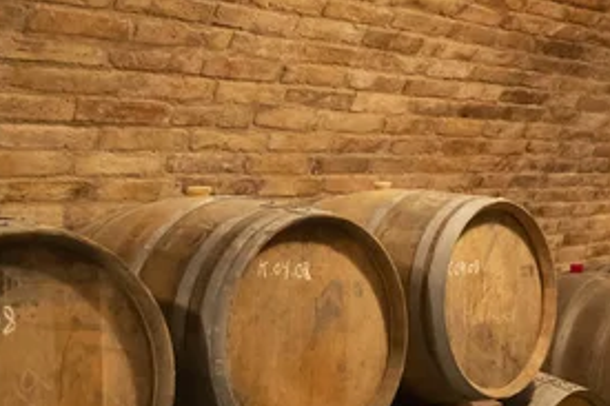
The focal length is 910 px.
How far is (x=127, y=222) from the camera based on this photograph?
279cm

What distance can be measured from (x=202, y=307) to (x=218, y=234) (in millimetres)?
230

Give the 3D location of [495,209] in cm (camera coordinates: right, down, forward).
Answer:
(64, 2, 300)

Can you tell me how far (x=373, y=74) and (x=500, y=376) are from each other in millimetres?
1396

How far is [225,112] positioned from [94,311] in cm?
149

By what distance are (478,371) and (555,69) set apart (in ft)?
7.03

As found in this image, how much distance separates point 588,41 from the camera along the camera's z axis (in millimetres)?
4540

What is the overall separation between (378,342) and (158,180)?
42.5 inches

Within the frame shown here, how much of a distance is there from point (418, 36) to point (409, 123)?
1.35 feet

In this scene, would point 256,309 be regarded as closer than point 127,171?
Yes

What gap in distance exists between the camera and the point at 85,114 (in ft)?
9.78

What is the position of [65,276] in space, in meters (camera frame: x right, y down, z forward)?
(-0.49, 0.16, 1.94)

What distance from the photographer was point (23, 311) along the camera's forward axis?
6.17 feet

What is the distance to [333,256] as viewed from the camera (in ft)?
8.15

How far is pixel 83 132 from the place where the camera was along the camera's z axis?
3.00 meters

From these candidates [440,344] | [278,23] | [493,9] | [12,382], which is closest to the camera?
[12,382]

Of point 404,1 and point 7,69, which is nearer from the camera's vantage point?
point 7,69

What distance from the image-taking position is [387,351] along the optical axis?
8.44 ft

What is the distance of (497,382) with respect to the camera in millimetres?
2968

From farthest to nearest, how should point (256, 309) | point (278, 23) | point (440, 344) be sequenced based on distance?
point (278, 23) > point (440, 344) > point (256, 309)

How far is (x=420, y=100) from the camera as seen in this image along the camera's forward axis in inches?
158

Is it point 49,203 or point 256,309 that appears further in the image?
point 49,203

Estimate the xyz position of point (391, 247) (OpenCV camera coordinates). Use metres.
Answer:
(0.28, 0.14, 2.94)
